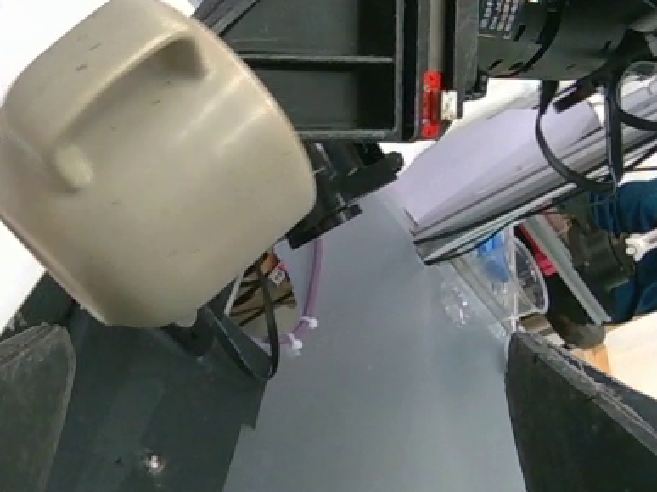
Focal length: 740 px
Length of the straight line joining the cup at pixel (x=140, y=156) and the spot at (x=503, y=41)?
A. 0.307 m B. 0.581 m C. 0.162 m
-> C. 0.162 m
depth from camera for the cup at pixel (x=140, y=156)
A. 0.259 m B. 0.137 m C. 0.072 m
-> B. 0.137 m
what is distance between the spot at (x=180, y=134) and the spot at (x=418, y=83)
A. 0.193 m B. 0.371 m C. 0.101 m D. 0.713 m
-> C. 0.101 m
